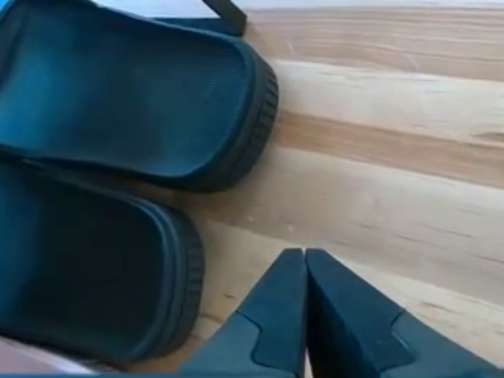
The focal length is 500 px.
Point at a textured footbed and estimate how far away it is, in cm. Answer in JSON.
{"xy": [39, 259], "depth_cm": 26.2}
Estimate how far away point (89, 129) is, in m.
0.26
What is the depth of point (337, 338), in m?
0.07
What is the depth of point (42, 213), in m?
0.27
